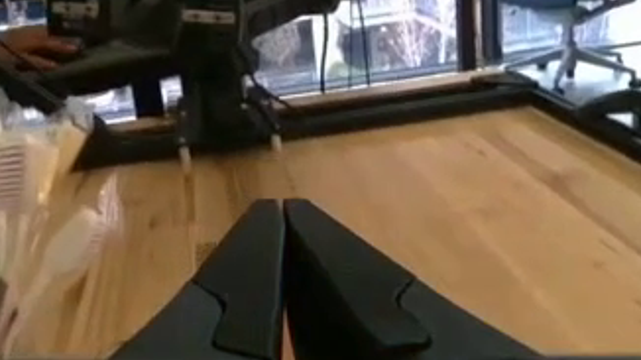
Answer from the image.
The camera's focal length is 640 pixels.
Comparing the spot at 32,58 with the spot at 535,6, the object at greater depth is the spot at 535,6.
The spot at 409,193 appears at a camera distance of 0.597m.
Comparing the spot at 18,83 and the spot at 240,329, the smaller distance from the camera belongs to the spot at 240,329.
